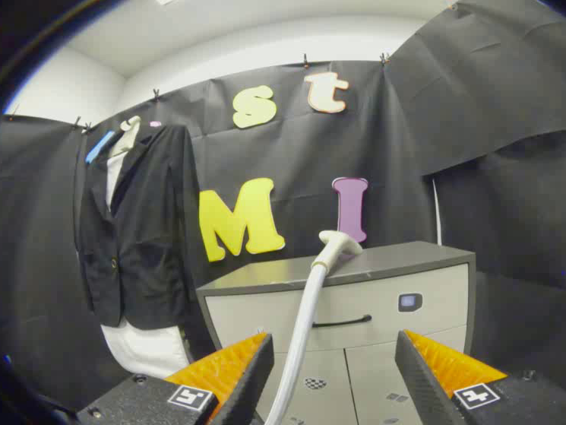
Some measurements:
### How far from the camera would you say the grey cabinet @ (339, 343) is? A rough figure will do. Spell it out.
three hundred seventy-three millimetres

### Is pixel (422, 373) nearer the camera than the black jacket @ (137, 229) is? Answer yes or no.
yes

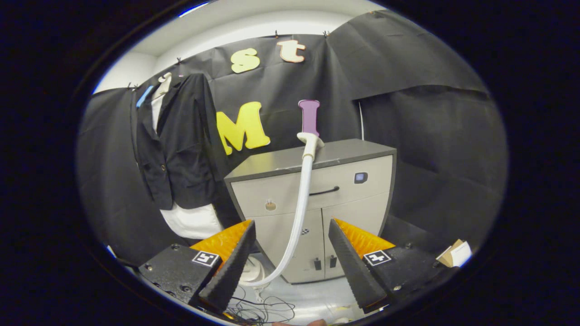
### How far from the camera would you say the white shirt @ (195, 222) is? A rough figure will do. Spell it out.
four hundred twenty millimetres

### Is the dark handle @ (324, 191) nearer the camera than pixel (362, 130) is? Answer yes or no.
yes

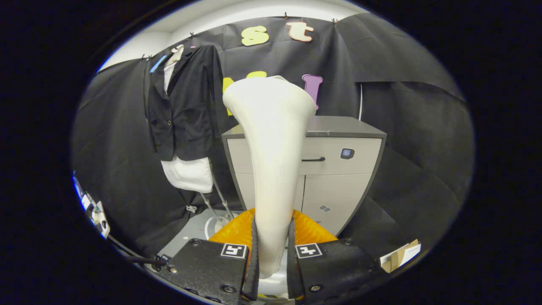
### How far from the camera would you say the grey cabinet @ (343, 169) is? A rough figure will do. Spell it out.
four hundred twenty-seven millimetres

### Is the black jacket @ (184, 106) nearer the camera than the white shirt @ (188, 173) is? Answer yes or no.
yes

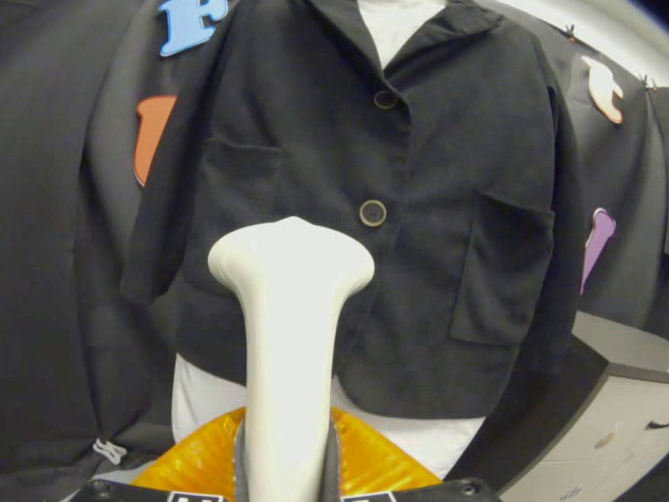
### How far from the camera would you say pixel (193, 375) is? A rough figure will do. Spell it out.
two hundred seventy-three millimetres

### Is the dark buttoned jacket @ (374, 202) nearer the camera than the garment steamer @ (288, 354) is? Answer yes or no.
no

